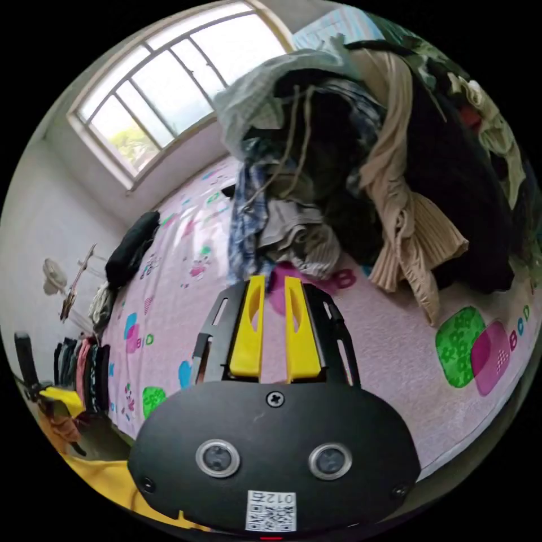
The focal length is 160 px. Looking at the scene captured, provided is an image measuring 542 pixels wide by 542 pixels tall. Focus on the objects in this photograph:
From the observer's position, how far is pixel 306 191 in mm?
281

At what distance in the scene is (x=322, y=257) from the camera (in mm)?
275

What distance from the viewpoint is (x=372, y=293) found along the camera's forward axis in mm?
222

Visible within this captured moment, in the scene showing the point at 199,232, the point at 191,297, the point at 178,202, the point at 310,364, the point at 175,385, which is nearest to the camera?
the point at 310,364

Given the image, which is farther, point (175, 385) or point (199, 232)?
point (199, 232)

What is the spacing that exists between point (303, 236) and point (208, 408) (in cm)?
27.8

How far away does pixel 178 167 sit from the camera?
133.6cm

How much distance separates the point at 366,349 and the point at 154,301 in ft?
2.012

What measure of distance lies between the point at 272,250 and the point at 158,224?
3.641 ft

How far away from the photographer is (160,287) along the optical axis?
49.7 centimetres

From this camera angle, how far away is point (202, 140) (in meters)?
1.187

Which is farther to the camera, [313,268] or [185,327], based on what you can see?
[185,327]

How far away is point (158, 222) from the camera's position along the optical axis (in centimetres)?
102.6

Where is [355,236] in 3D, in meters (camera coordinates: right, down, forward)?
(0.142, -0.066, 0.243)

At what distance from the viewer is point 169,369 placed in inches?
11.67

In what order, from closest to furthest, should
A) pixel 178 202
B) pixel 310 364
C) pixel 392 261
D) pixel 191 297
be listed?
pixel 310 364
pixel 392 261
pixel 191 297
pixel 178 202

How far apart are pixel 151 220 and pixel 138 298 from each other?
0.658 meters

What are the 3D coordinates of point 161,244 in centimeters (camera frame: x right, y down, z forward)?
(-60.5, -17.0, 73.2)

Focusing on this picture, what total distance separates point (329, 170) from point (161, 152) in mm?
1993

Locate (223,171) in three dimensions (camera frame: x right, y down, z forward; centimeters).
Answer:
(-33.4, -71.4, 92.3)

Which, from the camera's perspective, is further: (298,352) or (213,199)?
(213,199)

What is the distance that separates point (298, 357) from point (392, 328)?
208mm

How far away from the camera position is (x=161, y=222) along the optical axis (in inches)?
38.48
